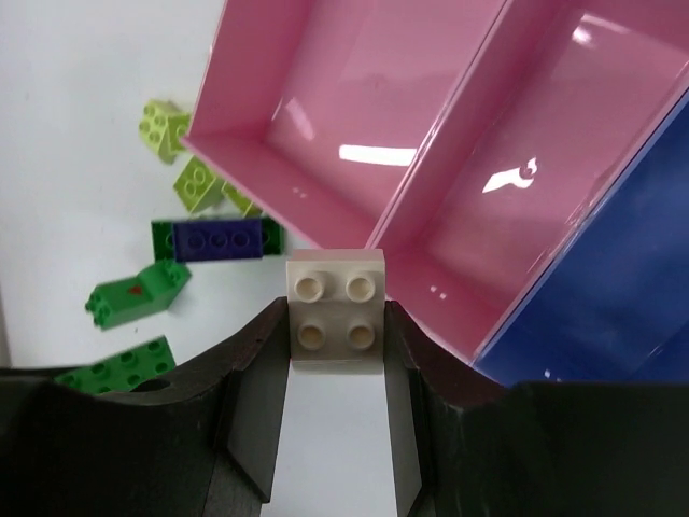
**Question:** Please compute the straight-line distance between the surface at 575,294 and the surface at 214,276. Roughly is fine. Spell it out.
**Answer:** twelve inches

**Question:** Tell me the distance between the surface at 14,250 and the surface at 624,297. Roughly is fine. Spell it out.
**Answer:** twenty-eight inches

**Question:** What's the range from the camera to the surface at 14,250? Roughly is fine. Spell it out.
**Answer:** twenty-three inches

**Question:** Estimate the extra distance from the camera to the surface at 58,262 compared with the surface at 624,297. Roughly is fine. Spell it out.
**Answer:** twelve inches

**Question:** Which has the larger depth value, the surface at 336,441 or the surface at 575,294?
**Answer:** the surface at 336,441

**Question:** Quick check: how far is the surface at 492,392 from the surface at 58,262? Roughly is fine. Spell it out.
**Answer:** twenty-four inches

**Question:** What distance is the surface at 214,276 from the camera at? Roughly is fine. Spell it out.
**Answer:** fifteen inches

